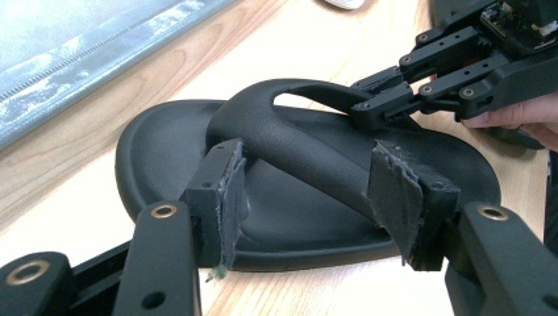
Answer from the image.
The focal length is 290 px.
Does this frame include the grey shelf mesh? no
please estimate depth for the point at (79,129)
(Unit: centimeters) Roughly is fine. 18 cm
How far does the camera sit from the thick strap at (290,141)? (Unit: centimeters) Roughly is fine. 15 cm
